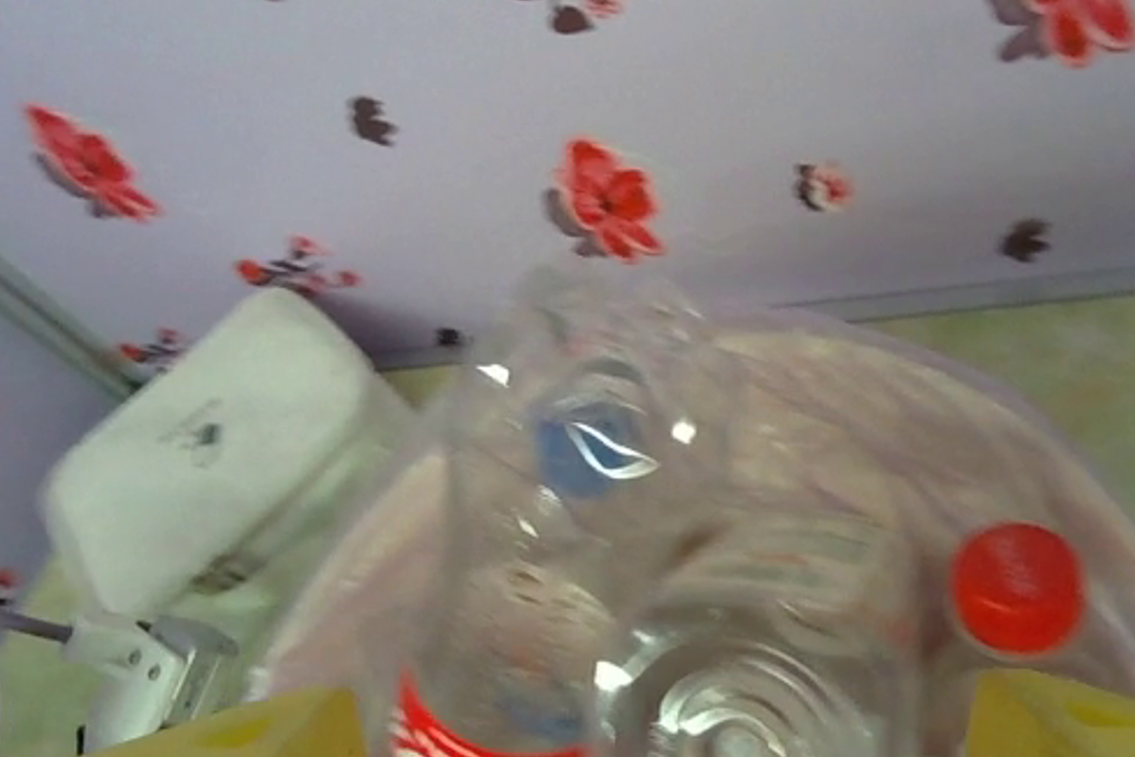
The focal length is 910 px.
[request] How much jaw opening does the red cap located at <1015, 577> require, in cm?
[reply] It measures about 3 centimeters.
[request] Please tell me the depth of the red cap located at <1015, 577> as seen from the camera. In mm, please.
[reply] Somewhere near 218 millimeters.
